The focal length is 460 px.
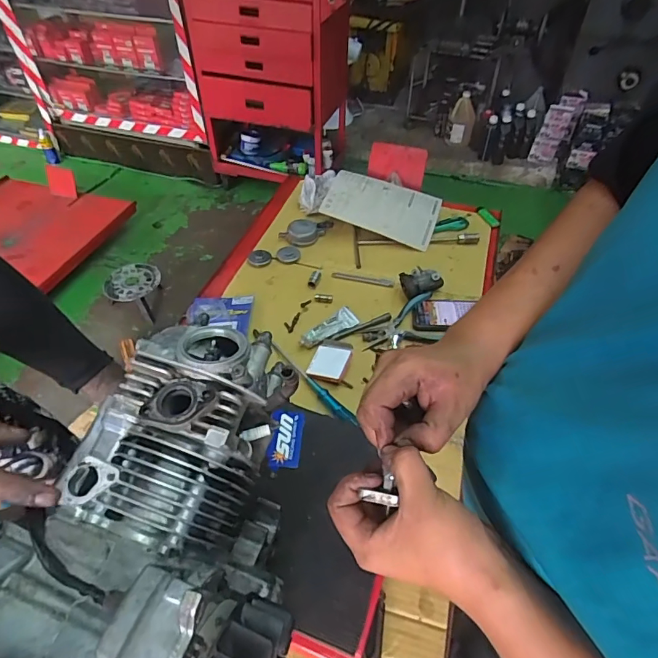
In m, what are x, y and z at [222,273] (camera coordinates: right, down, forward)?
(-0.239, -0.123, 1.041)

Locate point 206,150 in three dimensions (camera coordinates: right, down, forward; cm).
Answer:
(-64.4, -93.9, 245.3)

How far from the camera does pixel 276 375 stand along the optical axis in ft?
1.477

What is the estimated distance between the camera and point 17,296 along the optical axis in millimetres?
553

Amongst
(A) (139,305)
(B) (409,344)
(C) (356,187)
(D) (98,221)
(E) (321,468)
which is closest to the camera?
(E) (321,468)

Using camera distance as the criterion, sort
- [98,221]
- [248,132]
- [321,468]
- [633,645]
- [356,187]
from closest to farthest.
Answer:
[633,645] → [321,468] → [356,187] → [98,221] → [248,132]

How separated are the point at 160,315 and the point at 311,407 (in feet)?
4.427

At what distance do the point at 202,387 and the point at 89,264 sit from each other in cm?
200.4

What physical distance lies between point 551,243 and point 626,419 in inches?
9.10

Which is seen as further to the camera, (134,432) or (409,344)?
(409,344)

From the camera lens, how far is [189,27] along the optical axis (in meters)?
1.987

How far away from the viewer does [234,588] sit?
1.326 ft

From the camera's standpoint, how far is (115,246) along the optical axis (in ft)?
7.127

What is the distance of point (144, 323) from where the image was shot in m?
1.906

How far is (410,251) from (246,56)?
55.60 inches

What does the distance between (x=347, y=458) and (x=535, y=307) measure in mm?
285

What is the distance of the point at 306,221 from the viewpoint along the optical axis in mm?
1124

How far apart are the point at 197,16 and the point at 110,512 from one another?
7.252ft

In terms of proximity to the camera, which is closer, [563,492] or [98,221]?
[563,492]

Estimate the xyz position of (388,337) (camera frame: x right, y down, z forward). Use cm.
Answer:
(11.6, 1.6, 90.1)

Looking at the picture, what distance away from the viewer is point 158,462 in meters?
0.350

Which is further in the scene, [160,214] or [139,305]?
[160,214]

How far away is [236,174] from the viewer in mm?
2509
